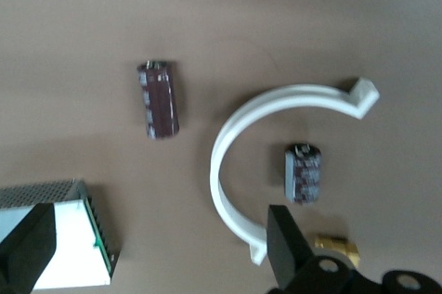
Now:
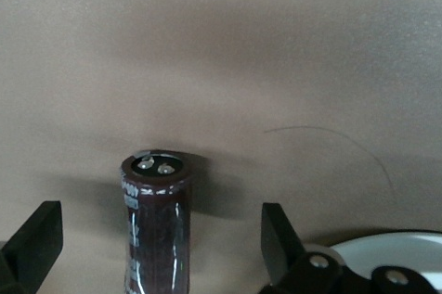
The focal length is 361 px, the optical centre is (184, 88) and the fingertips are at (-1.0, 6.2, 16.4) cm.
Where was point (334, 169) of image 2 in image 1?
[245, 59]
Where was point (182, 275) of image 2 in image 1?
[173, 120]
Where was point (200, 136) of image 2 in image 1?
[174, 51]
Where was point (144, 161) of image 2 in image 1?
[147, 65]
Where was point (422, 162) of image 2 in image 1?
[288, 49]
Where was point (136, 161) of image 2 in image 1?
[144, 66]
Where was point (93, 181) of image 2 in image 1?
[122, 87]
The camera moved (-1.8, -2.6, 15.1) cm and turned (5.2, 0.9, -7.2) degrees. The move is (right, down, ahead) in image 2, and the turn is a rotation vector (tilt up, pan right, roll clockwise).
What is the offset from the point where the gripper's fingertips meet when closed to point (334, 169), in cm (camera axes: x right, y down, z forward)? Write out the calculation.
Same point in image 1: (245, 59)
Lens distortion: small
Without the rotation = (245, 59) rotated by (-5.2, -0.9, 7.2) degrees = (240, 99)
Parallax in x = 240 - 334 = -94 px
Pixels from centre = 240 - 184 = 56 px
Depth = (focal length * move right - pixels from centre * move ahead) / parallax = (361 * (-1.8) - 56 * 15.1) / (-94) = (-649.8 - 845.6) / (-94) = -1495.4 / (-94) = 15.9 cm
Right of the camera = (x - centre x) * depth / focal length = (334 - 184) * 15.9 / 361 = 6.6 cm
Down from the camera = (y - centre y) * depth / focal length = (169 - 88) * 15.9 / 361 = 3.6 cm
Offset = (right, down, depth) - fingertips = (6.6, 3.6, 15.9) - (-1.0, 6.2, 16.4) = (7.6, -2.6, -0.5) cm
Between the fingers? no
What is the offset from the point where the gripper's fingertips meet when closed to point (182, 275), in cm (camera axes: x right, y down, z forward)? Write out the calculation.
Same point in image 1: (173, 120)
Lens distortion: small
Without the rotation = (173, 120) rotated by (-5.2, -0.9, 7.2) degrees = (161, 151)
Parallax in y = 151 - 275 = -124 px
Pixels from centre = 151 - 88 = 63 px
Depth = (focal length * move down - pixels from centre * move ahead) / parallax = (361 * (-2.6) - 63 * 15.1) / (-124) = (-938.6 - 951.3) / (-124) = -1889.9 / (-124) = 15.2 cm
Right of the camera = (x - centre x) * depth / focal length = (182 - 184) * 15.2 / 361 = -0.1 cm
Down from the camera = (y - centre y) * depth / focal length = (275 - 88) * 15.2 / 361 = 7.9 cm
Offset = (right, down, depth) - fingertips = (-0.1, 7.9, 15.2) - (-1.0, 6.2, 16.4) = (0.9, 1.7, -1.2) cm
Between the fingers? maybe
